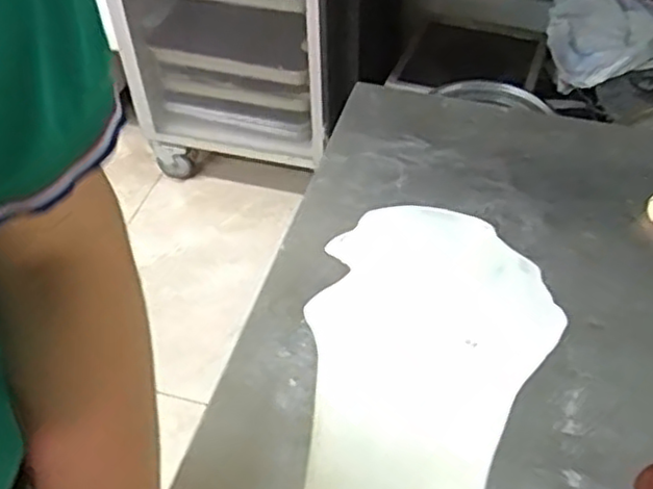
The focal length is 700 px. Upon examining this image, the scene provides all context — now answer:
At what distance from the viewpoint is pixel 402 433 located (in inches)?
18.76

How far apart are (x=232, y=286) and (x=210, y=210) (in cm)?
23.8

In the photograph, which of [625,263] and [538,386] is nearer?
[538,386]

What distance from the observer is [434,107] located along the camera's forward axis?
747 millimetres

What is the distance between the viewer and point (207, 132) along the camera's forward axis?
1.830 metres

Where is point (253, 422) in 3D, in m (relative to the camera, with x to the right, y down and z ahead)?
(-0.050, 0.124, 0.495)

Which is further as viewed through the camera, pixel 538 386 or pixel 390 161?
pixel 390 161

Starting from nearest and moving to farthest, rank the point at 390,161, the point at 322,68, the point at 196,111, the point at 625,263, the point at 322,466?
the point at 322,466 < the point at 625,263 < the point at 390,161 < the point at 322,68 < the point at 196,111

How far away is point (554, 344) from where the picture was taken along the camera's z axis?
523 mm

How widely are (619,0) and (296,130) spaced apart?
0.857 metres

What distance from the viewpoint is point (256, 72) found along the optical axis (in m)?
1.652

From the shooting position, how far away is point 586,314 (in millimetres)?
542

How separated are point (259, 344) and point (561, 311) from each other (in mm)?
235

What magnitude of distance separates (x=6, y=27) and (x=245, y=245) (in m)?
1.515

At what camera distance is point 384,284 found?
0.570 meters

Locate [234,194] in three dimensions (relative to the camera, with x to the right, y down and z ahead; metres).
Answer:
(-0.236, -0.130, 1.838)

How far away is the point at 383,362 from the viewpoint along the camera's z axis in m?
0.519

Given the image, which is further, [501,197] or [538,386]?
[501,197]

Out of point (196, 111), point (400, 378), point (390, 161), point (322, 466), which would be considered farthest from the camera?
point (196, 111)

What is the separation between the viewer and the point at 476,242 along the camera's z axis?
594 mm

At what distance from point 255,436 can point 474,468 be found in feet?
0.490

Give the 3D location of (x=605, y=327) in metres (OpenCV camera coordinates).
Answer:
(0.217, 0.064, 0.536)

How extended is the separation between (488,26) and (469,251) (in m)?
1.430
